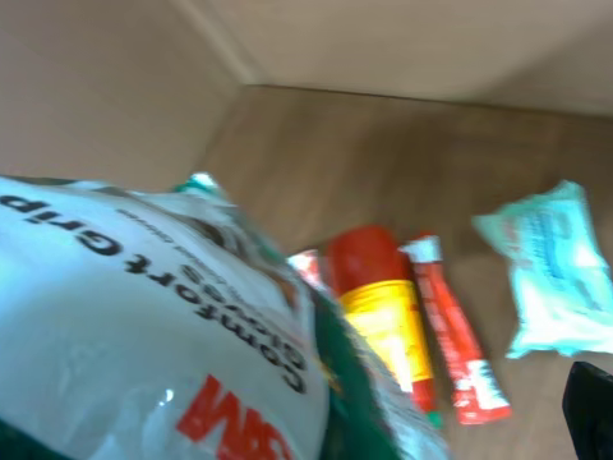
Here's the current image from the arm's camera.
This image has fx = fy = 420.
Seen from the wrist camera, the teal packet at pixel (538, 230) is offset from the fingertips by 4.8 inches to the right.
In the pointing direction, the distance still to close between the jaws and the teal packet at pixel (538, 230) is 7.8 inches.
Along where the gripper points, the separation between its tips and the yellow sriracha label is 7.2 inches.
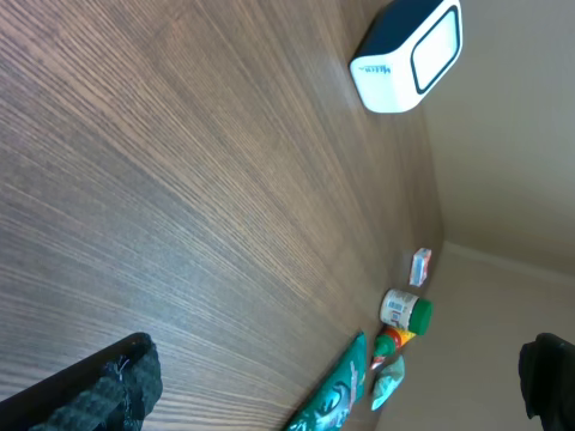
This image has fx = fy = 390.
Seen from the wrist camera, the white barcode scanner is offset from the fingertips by 2.6 inches to the right.
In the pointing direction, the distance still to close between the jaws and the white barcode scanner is 14.4 inches.
